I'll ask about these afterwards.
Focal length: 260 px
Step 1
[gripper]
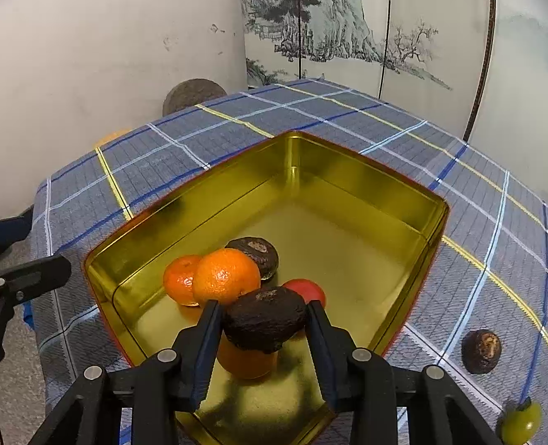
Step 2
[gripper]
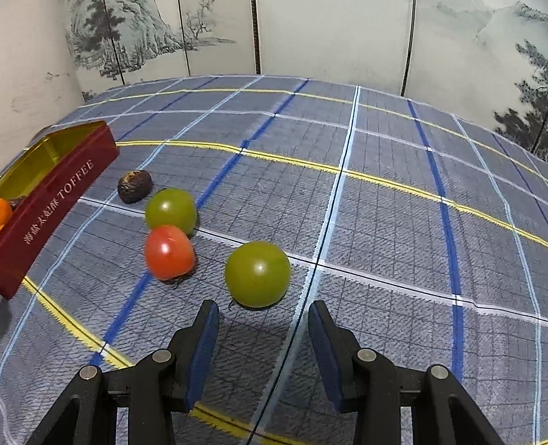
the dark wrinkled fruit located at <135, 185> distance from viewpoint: 21 centimeters
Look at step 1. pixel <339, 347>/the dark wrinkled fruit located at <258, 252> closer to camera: pixel <339, 347>
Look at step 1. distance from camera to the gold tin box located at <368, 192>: 24 centimeters
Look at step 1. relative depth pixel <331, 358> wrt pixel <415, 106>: -73 centimeters
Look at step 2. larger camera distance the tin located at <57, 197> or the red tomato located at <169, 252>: the tin
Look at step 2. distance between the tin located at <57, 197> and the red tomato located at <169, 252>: 18 centimeters
